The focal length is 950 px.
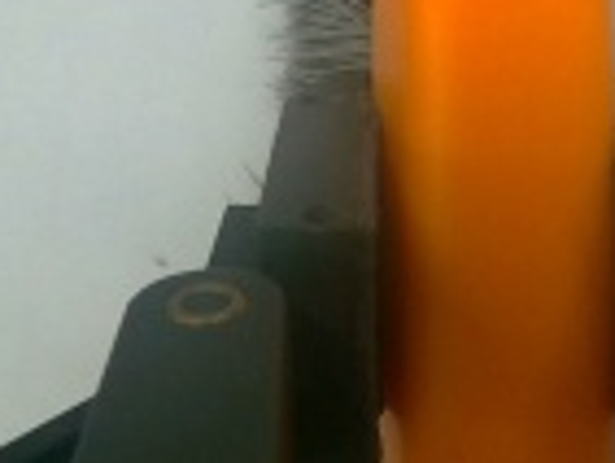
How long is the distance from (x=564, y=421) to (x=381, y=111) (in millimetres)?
34

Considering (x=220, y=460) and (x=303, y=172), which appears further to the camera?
(x=303, y=172)

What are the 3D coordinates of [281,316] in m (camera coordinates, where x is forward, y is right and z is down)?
(0.072, -0.002, 0.006)

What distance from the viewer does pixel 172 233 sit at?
16.2cm

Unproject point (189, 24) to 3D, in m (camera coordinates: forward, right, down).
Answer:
(0.167, -0.020, -0.036)

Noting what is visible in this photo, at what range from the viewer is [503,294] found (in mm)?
84

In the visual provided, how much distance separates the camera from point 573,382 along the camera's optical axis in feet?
0.28

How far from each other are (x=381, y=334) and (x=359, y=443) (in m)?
0.01

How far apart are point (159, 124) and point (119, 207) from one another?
0.02 metres

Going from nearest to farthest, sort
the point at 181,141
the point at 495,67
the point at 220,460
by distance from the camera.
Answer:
the point at 220,460 < the point at 495,67 < the point at 181,141

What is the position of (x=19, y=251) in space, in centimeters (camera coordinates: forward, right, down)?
(17.5, -5.0, 0.3)

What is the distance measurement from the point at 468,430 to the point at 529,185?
0.88 inches

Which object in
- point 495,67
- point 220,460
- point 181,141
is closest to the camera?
point 220,460

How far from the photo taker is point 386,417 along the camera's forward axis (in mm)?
89

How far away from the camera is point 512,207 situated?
0.08 metres

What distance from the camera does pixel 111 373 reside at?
0.07m

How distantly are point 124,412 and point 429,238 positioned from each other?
3.3 cm

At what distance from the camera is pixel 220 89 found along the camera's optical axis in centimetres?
16.2

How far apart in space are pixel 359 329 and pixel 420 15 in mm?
28

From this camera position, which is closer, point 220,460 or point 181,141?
point 220,460

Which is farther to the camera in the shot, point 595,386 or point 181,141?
point 181,141

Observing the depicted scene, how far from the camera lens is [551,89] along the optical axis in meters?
0.08

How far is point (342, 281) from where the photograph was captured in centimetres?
7.5
